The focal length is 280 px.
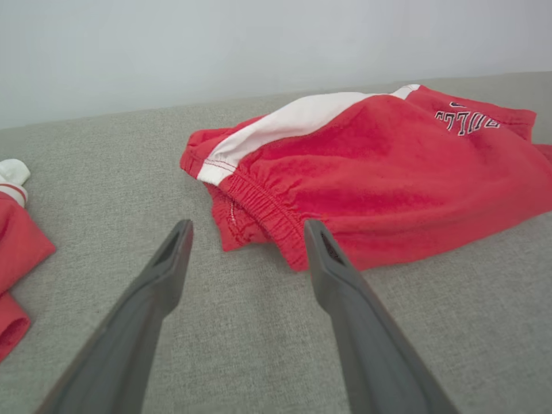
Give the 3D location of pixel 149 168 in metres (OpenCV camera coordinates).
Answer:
(-0.103, -0.032, 0.218)

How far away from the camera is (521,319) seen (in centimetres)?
17.1

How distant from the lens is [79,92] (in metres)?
0.373

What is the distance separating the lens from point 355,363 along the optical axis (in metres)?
0.066

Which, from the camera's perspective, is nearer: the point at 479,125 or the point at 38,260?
the point at 38,260

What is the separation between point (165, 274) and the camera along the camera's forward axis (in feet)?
0.253

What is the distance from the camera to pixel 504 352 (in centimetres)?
15.9

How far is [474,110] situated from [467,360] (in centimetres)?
20.1

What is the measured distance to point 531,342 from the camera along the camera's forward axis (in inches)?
6.46

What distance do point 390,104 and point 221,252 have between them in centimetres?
17.4

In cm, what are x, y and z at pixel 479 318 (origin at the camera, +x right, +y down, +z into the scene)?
(11.4, 6.3, 16.8)

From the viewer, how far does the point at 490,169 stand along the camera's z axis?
0.205 metres

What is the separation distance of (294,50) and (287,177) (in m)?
0.339

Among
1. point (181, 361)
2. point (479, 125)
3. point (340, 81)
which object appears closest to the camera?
point (181, 361)

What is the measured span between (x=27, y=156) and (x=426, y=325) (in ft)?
1.083

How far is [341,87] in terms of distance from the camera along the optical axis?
0.498 m

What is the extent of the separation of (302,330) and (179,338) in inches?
2.56

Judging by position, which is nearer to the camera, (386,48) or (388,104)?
(388,104)

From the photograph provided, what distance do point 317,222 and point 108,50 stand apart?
1.326ft

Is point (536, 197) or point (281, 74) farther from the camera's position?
point (281, 74)

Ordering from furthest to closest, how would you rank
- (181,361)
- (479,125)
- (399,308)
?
(479,125) > (399,308) > (181,361)

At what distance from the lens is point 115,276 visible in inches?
6.26

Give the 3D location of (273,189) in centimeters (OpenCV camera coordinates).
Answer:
(-0.1, -1.0, 16.5)
